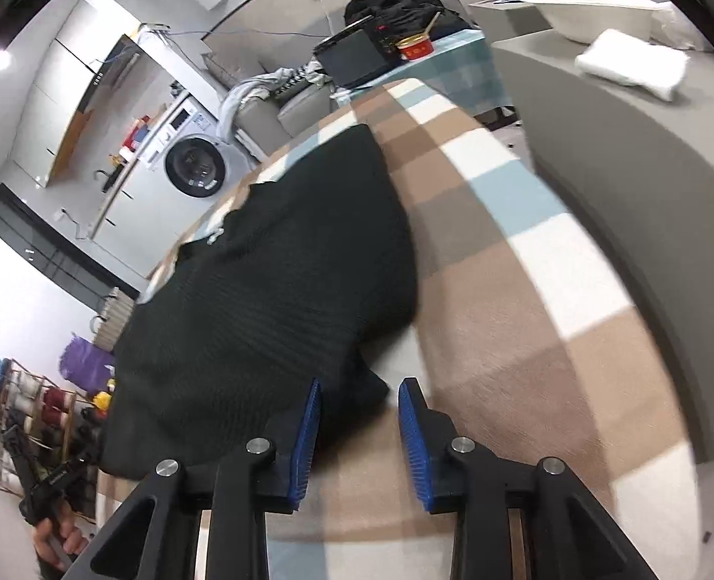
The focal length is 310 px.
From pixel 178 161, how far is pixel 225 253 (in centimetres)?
252.4

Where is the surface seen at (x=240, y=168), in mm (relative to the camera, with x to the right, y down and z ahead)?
(-936, -996, 2214)

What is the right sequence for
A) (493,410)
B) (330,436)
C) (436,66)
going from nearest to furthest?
(493,410), (330,436), (436,66)

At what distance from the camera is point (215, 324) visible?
25.5 centimetres

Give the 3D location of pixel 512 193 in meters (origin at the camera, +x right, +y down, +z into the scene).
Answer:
(0.102, -0.065, 0.176)

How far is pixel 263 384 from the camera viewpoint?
0.182m

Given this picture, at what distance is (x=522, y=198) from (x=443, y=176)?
0.238 ft

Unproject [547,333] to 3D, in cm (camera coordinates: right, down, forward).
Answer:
(8.8, 1.8, 12.0)

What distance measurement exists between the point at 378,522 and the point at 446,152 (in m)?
0.270

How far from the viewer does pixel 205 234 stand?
0.522 m

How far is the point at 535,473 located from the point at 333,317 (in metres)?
0.138

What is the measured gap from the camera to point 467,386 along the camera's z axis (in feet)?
0.422

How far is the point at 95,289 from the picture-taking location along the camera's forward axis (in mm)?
2444

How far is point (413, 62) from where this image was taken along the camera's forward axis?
2.755 feet

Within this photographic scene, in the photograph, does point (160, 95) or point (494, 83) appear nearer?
point (494, 83)

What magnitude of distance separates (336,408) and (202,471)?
0.274ft

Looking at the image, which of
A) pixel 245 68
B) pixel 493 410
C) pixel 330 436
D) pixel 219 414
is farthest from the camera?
pixel 245 68

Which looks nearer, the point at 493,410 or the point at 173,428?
the point at 493,410

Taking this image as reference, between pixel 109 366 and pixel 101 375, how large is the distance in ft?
0.270

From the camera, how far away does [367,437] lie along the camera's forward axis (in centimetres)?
14.0

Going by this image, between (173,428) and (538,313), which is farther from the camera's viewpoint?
(173,428)

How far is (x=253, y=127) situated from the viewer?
69.35 inches

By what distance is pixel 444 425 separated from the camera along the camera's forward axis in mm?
87
